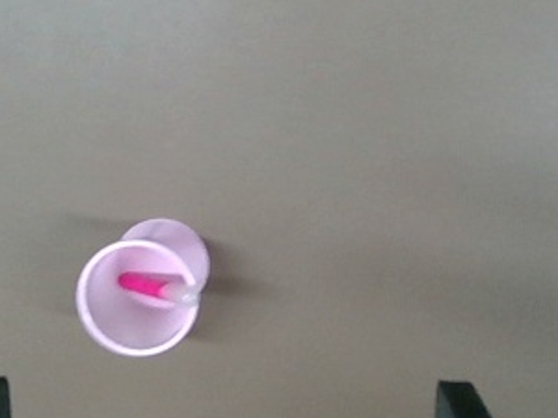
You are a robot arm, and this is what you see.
Please tell me the depth of the marker as seen from the camera. Round it.
61 cm
In this photo, does the point at (475, 13) lie less than 30 cm from the point the shot was taken from? True or false?
False
Next, the distance between the point at (99, 49) and the point at (393, 166). Round it.
27 cm
